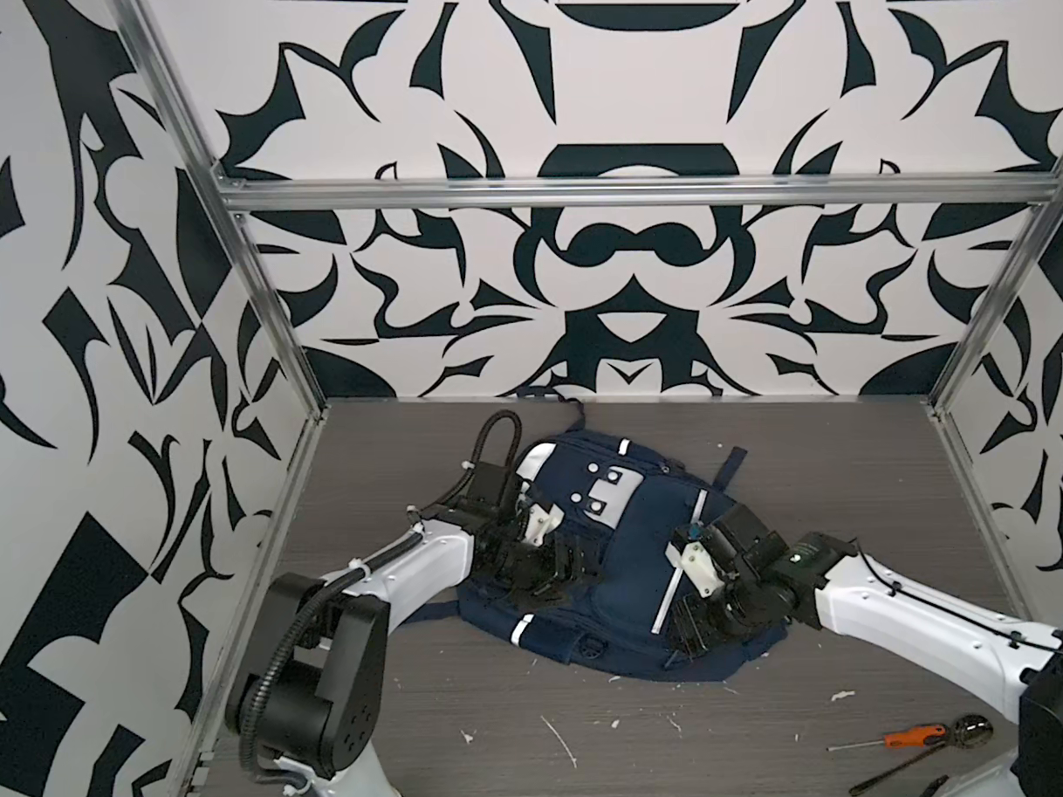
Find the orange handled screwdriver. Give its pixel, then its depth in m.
(899, 739), 0.835 m
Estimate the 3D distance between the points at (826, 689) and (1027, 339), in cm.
64.7
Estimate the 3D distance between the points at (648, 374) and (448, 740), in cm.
71.8
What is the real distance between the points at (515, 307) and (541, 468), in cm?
29.7
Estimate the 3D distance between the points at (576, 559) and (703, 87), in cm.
63.6
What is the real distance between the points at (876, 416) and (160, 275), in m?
1.172
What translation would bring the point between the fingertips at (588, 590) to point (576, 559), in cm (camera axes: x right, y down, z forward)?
-1.4, -5.3, -7.4
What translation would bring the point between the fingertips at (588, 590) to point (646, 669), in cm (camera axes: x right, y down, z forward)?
7.6, 9.8, -2.7
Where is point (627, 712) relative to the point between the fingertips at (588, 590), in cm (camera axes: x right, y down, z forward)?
5.2, 15.8, -1.9
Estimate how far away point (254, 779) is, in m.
0.446
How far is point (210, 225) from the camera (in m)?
0.974
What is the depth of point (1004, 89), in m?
0.875
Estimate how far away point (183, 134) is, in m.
0.876
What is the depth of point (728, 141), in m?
0.922
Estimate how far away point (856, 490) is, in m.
1.133
